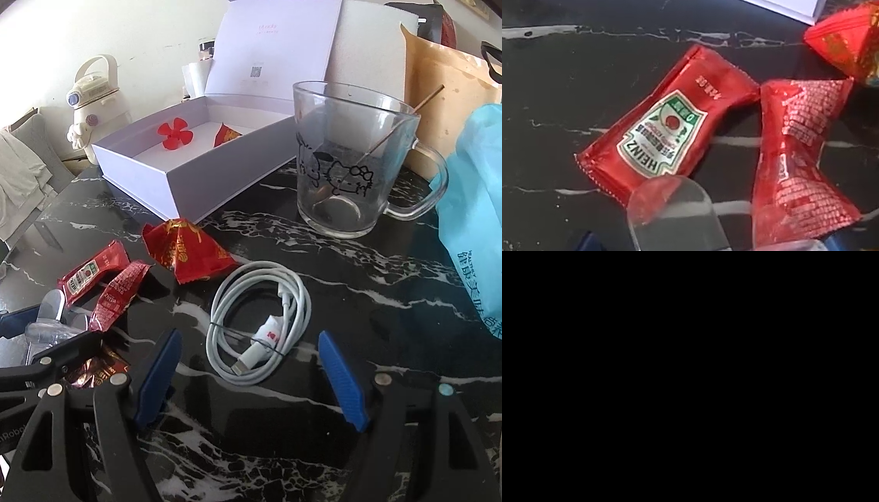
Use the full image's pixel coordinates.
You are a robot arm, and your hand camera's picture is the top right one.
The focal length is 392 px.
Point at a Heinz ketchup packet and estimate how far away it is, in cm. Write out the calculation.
Pixel: (666, 127)
Edges: (643, 100), (699, 159)
Span in pixels = √((699 - 643)² + (159 - 100)²) = 81 px
Real span ≈ 3.1 cm
Depth = focal length × real span / span in pixels = 392 × 3.1 / 81 = 15.0 cm
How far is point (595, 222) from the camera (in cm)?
12.8
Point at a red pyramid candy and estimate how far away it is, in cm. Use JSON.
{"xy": [878, 47], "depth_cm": 14.6}
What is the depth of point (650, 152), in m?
0.135
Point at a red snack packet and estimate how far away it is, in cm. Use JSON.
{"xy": [798, 165], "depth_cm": 13.2}
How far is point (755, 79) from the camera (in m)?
0.166
